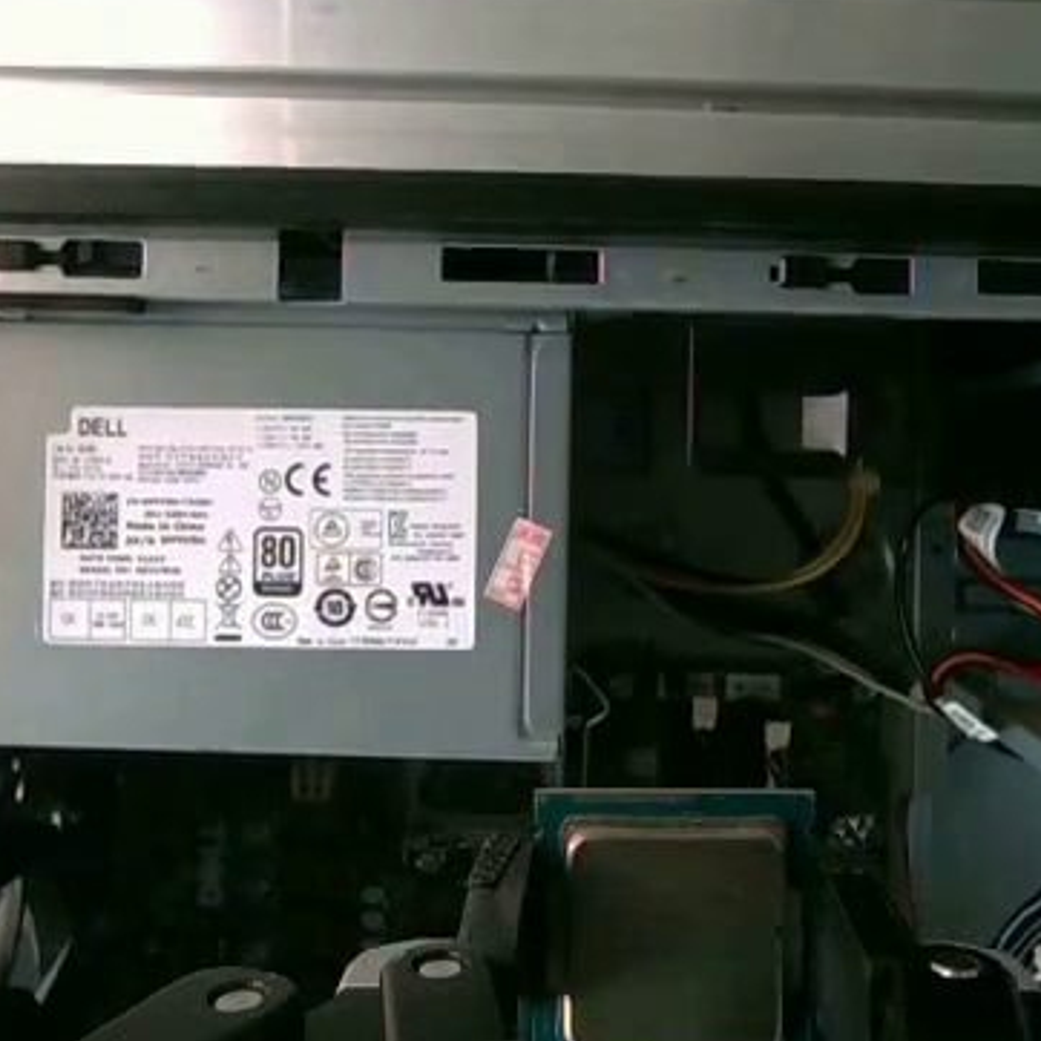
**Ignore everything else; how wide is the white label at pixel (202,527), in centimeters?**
4.1 centimetres

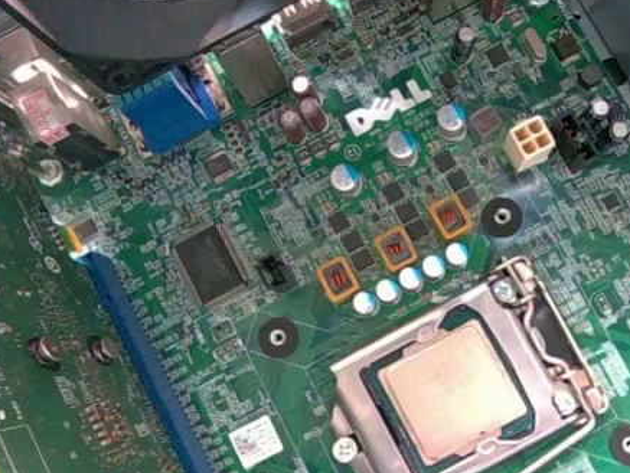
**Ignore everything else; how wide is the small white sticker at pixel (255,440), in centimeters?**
1.3 centimetres

